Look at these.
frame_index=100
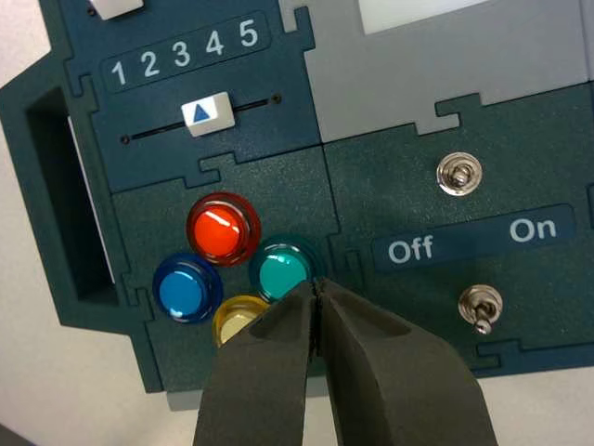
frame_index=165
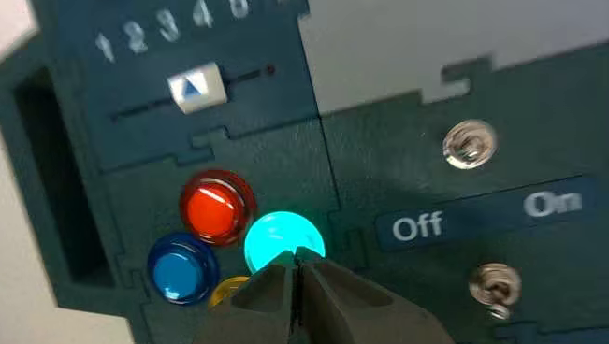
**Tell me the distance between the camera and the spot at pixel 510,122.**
The distance between the lens and the spot at pixel 510,122 is 5.7 in.

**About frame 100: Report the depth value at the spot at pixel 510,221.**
The estimated depth of the spot at pixel 510,221 from the camera is 6.1 in.

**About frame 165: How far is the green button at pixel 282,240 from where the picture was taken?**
The green button at pixel 282,240 appears at a camera distance of 6.1 in.

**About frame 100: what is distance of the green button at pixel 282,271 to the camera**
Looking through the camera, the green button at pixel 282,271 is about 6.4 in away.

